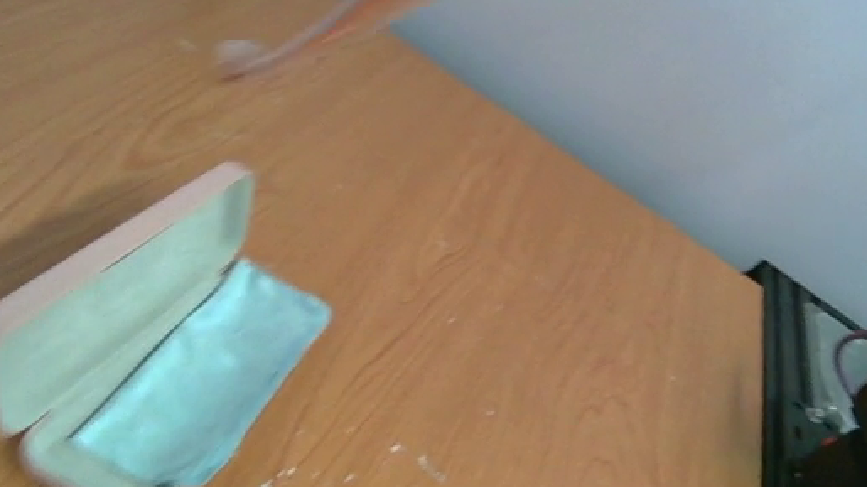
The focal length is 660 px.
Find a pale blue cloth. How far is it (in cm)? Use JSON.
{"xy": [177, 420], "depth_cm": 33.2}
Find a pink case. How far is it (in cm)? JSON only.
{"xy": [43, 358], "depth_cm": 27.2}
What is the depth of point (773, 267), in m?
0.77
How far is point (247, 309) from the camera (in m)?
0.39
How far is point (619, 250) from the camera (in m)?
0.63
